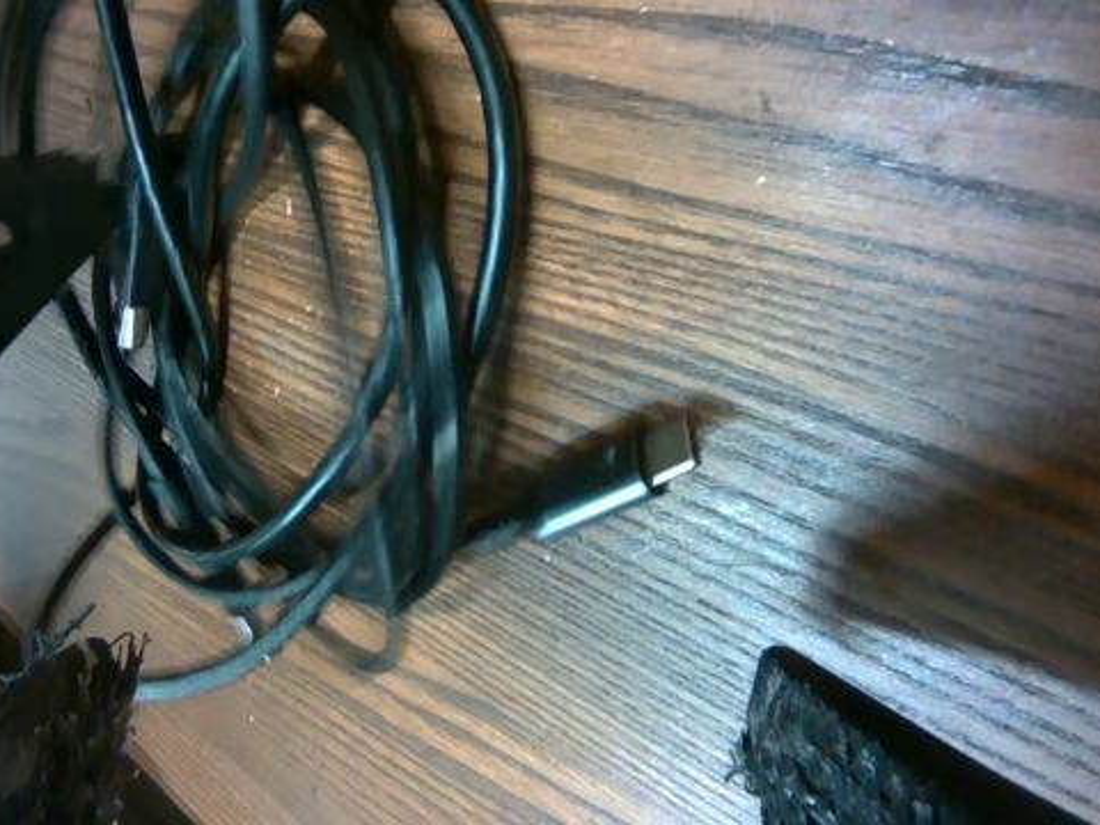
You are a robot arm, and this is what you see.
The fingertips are 0.04 meters off the work surface.
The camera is 0.09 meters above the work surface.
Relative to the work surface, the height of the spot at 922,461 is 0.00 meters.
